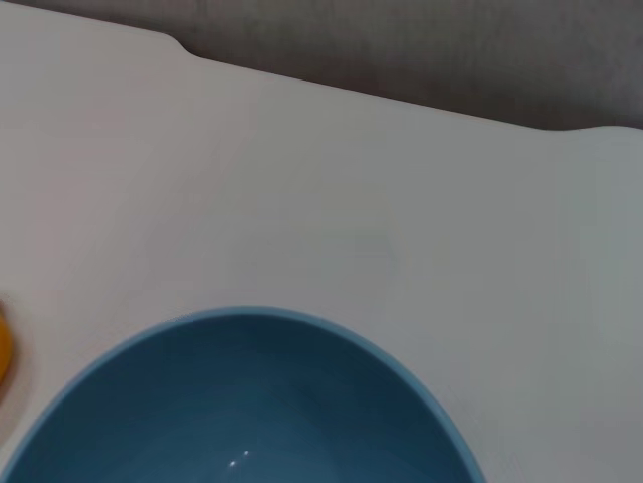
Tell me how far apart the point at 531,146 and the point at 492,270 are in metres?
0.112

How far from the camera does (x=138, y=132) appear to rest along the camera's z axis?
44.0 centimetres

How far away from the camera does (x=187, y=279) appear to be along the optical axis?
35.6 centimetres

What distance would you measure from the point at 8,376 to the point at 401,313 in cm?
21.0

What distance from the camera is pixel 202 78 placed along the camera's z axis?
18.79 inches

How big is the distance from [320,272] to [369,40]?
213mm

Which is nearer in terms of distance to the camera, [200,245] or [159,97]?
[200,245]

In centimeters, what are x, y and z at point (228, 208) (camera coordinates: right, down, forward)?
(-6.4, -2.2, 39.1)

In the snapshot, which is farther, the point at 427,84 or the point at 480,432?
the point at 427,84

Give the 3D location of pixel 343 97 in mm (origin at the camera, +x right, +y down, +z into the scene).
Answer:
(11, -110, 459)

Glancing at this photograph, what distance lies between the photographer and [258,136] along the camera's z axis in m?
0.434

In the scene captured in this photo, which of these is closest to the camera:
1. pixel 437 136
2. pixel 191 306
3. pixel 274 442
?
pixel 274 442

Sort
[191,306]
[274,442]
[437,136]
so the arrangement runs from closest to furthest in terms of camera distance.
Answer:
1. [274,442]
2. [191,306]
3. [437,136]

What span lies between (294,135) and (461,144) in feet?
0.383

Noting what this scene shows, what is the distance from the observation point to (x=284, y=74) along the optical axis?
0.523 m

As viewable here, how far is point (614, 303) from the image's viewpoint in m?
0.339

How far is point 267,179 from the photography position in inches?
15.99

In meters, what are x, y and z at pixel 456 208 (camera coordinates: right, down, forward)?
(0.081, -0.022, 0.385)

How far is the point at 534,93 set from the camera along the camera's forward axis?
0.460m

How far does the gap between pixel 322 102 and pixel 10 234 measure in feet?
0.753

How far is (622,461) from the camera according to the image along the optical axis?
28.5 centimetres

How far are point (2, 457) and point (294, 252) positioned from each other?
0.182 meters

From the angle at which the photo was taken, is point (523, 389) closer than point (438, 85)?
Yes
